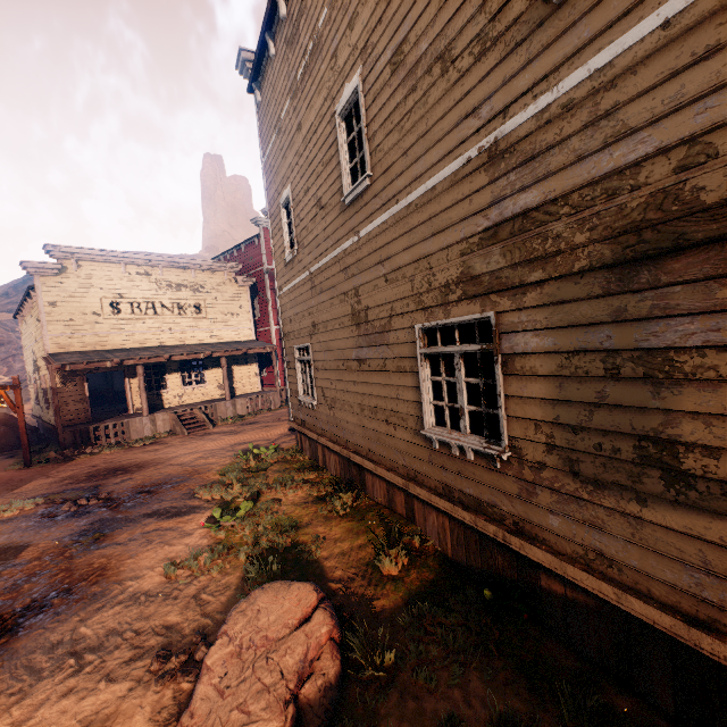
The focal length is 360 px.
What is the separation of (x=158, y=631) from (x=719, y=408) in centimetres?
592

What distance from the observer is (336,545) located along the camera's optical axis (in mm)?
5801

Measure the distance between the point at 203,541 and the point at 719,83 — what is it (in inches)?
318

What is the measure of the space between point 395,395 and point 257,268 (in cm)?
2148

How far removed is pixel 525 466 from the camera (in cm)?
365

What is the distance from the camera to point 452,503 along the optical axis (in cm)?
462

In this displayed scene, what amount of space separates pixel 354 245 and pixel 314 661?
572 cm

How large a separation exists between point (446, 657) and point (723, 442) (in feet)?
10.2

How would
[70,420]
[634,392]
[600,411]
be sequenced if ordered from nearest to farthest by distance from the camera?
1. [634,392]
2. [600,411]
3. [70,420]

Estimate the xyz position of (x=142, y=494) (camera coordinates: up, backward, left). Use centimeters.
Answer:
(-331, -918, 558)

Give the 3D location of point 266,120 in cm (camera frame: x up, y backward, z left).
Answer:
(692, -1038, 277)

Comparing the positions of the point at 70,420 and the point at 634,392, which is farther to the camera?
the point at 70,420

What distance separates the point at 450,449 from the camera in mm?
4664

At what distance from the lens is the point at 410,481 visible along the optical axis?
552 centimetres

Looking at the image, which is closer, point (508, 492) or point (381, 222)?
point (508, 492)

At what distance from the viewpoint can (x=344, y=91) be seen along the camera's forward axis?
6.02 m

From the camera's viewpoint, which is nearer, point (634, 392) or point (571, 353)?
point (634, 392)

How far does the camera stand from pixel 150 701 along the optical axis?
3455mm

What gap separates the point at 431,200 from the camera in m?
4.47

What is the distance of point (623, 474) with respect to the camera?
9.26ft

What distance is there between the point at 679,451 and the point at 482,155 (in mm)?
3116

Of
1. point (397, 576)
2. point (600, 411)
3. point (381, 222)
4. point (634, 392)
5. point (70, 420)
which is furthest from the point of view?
point (70, 420)

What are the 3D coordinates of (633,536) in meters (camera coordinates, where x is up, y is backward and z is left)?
(-1.34, -2.80, -2.08)
